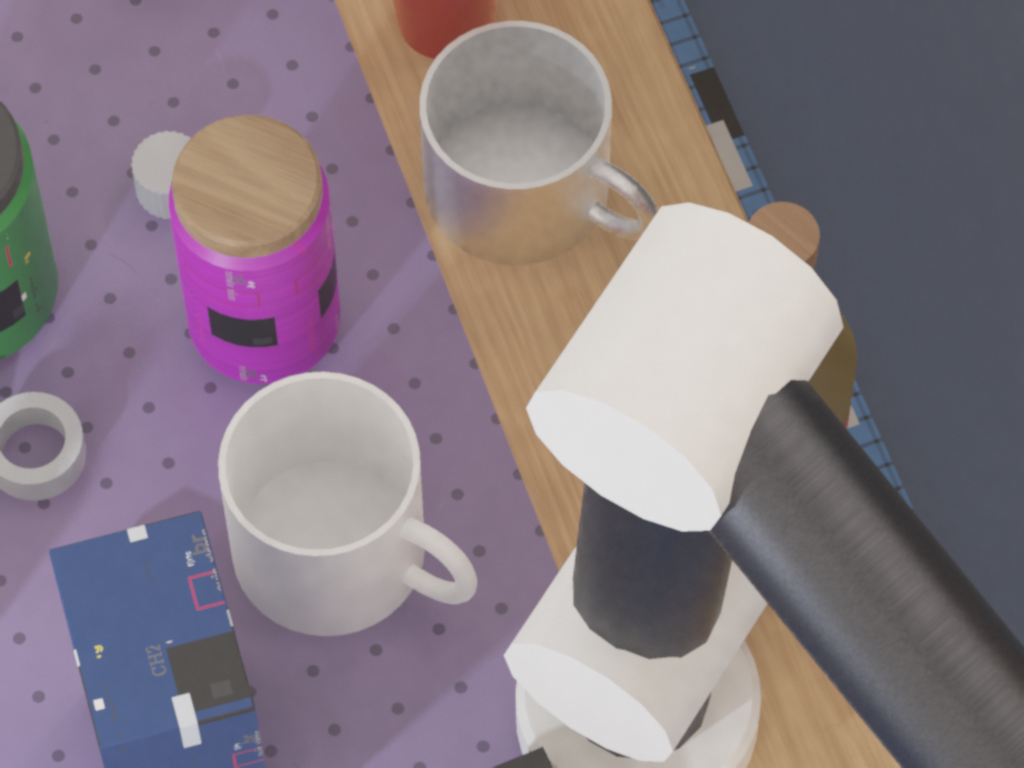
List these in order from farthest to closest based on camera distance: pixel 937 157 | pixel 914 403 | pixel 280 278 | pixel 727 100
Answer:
pixel 727 100
pixel 914 403
pixel 937 157
pixel 280 278

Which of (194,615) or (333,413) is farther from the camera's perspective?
(333,413)

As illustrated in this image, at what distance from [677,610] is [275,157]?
31.3 centimetres

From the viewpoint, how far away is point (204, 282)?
78.72 inches

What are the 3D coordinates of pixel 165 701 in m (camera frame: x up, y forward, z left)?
(-0.134, 1.838, 0.146)

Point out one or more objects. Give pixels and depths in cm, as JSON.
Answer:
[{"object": "jar", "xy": [255, 249], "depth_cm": 196.2}, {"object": "mug", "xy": [330, 495], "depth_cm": 205.9}]

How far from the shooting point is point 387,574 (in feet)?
6.545

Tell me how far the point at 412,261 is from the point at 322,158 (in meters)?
0.073

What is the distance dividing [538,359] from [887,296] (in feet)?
2.396

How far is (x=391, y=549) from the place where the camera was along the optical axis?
197.5cm

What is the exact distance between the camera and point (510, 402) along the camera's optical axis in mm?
2085

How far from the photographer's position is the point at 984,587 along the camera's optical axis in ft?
9.161

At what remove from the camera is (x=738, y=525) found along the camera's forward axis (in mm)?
1635

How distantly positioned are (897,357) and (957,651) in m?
1.196

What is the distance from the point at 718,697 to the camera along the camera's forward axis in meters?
1.981

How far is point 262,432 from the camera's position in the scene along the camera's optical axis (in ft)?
6.600

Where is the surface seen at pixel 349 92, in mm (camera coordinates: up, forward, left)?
(145, 2157, 81)

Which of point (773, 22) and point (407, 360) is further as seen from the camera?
point (773, 22)
